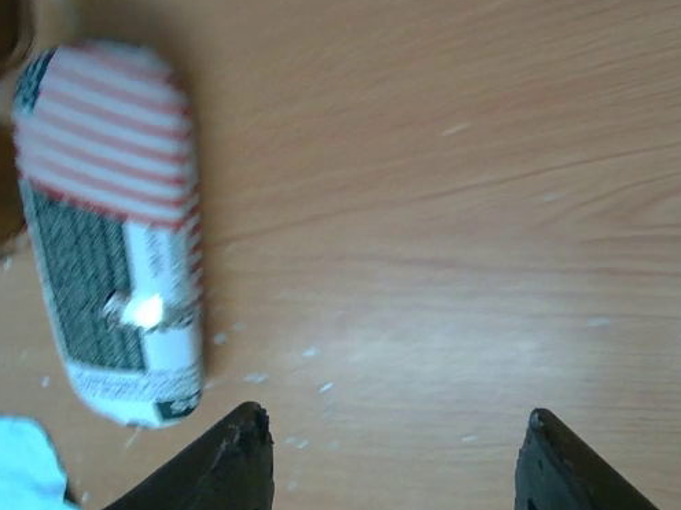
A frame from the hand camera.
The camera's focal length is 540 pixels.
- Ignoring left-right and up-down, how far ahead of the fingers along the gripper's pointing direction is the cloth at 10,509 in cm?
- 15.7 cm
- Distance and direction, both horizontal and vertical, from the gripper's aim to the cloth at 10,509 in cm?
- 25.6 cm to the left, 24.8 cm down
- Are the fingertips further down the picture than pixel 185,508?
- no
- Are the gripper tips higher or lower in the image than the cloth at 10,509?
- higher
